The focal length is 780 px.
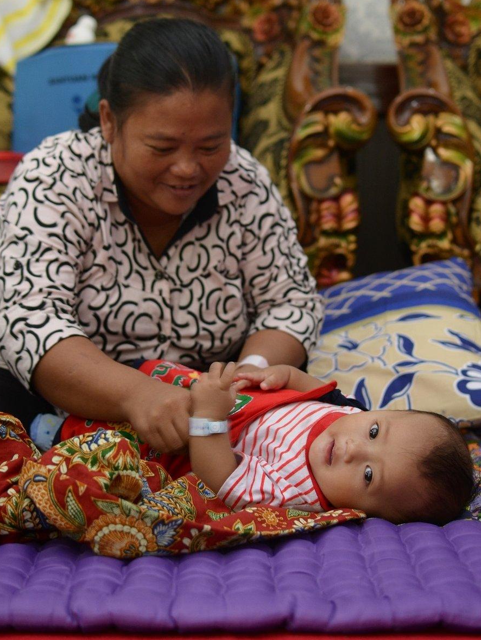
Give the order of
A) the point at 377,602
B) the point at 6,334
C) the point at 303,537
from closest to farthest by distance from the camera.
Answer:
the point at 377,602 → the point at 303,537 → the point at 6,334

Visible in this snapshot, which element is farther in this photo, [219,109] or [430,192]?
[430,192]

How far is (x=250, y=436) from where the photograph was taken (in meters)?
1.20

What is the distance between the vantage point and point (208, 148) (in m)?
1.26

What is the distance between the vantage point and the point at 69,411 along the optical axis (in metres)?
1.22

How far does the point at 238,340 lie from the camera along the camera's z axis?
152 centimetres

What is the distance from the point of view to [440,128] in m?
2.11

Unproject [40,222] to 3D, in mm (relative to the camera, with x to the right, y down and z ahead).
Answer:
(-331, -162, 1293)

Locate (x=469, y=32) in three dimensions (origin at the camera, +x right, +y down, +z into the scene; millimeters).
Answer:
(781, -981, 2662)

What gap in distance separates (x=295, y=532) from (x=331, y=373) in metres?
0.75

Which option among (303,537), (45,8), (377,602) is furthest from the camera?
(45,8)

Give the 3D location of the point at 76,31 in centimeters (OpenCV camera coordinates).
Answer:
(-54, -96, 259)

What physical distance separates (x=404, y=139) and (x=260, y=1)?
2.94 feet

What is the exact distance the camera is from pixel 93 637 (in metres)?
0.84

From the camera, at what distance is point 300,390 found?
133cm

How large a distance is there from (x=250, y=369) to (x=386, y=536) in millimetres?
396

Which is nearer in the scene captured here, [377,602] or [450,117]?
[377,602]

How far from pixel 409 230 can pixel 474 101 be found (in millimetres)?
612

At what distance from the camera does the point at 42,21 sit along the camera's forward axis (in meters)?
2.64

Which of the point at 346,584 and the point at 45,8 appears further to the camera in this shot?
the point at 45,8

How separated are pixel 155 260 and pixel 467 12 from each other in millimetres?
1825

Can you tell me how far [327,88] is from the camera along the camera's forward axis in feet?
7.59

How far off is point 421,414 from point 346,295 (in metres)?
0.92
